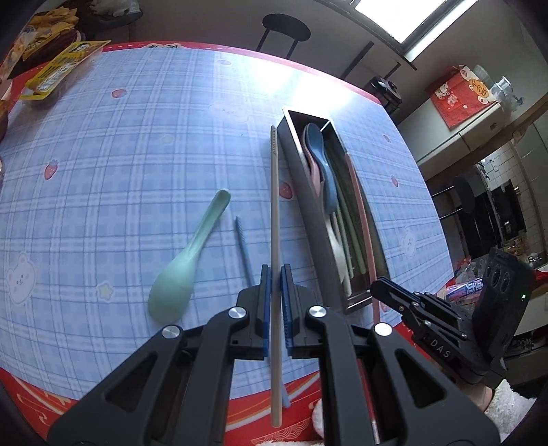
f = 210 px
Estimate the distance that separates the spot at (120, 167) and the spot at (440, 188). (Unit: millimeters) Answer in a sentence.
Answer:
The Euclidean distance from the spot at (120, 167) to the spot at (440, 188) measures 2649 millimetres.
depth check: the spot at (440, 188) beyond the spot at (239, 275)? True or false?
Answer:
true
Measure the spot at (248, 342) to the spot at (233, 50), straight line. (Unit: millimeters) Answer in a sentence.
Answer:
The straight-line distance between the spot at (248, 342) and the spot at (233, 50) is 568 millimetres.
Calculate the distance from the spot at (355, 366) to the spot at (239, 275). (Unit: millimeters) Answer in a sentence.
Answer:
The actual distance between the spot at (355, 366) and the spot at (239, 275) is close to 182 millimetres.
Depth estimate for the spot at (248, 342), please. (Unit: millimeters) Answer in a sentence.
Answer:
The distance between the lens and the spot at (248, 342) is 66 millimetres.
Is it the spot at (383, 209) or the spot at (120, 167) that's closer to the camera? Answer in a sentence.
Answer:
Of the spot at (383, 209) and the spot at (120, 167), the one in front from the camera's view is the spot at (120, 167).
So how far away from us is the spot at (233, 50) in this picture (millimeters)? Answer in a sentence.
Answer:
Measured from the camera, the spot at (233, 50) is 388 millimetres away.
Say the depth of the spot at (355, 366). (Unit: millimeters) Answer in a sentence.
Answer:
The range from the camera to the spot at (355, 366) is 50 millimetres.
